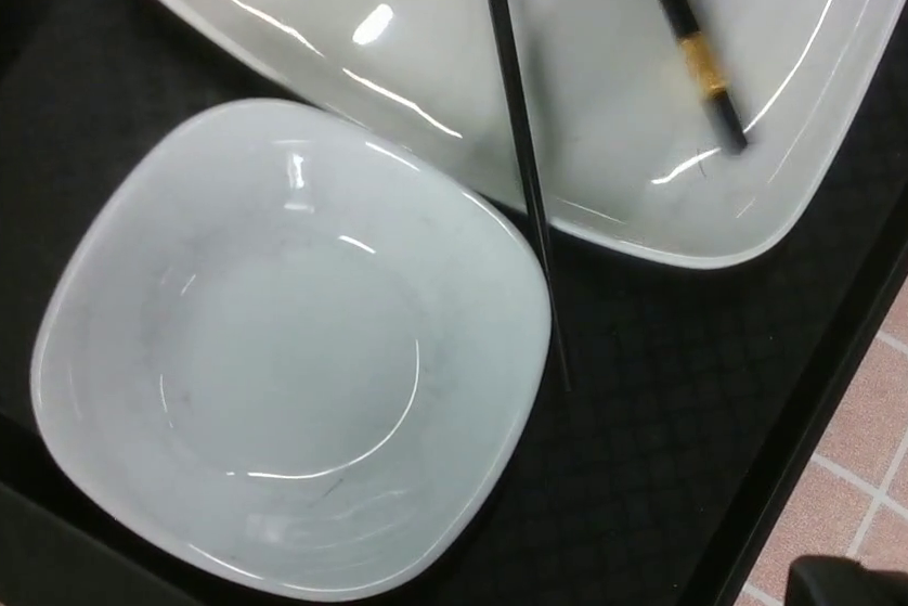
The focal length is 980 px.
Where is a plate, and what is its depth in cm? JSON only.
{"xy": [375, 41], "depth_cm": 30.7}
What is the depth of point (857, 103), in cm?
32.6
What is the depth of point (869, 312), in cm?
32.6
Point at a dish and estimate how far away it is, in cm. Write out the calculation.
Location: (288, 361)
Endpoints: (83, 239), (501, 471)
Span in pixels = √((501 − 83)² + (471 − 239)²) = 478 px
Physical span ≈ 12.9 cm
Distance from the camera = focal length × physical span ÷ span in pixels = 980 × 12.9 ÷ 478 = 26.4 cm
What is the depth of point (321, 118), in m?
0.277
